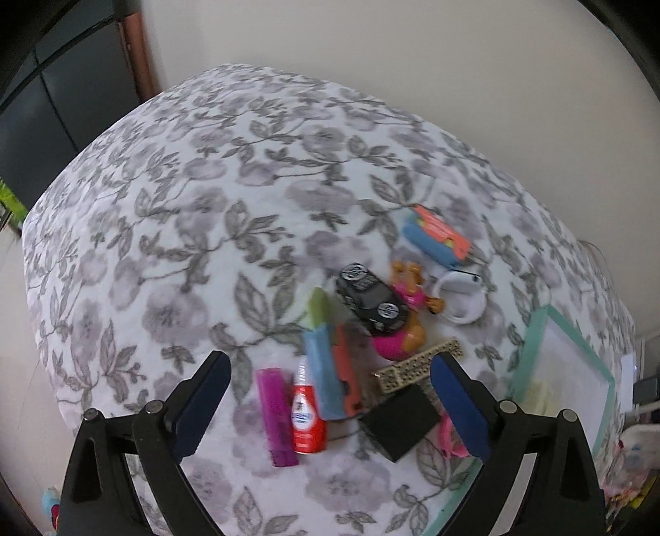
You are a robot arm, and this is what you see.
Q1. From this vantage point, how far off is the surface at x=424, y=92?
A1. about 34.1 cm

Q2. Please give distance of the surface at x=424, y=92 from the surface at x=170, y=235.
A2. about 46.8 cm

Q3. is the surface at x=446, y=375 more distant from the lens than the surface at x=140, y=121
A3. nope

